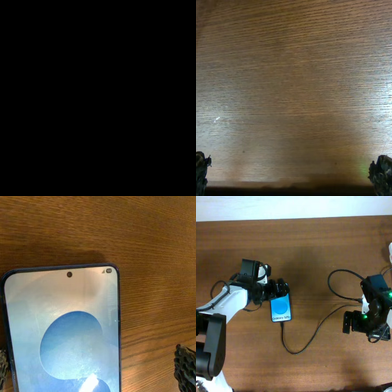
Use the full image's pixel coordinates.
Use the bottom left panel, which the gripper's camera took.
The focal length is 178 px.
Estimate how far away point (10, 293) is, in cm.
8.9
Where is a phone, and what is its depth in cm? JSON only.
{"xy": [63, 326], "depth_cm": 10.4}
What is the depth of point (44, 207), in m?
0.101
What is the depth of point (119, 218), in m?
0.129
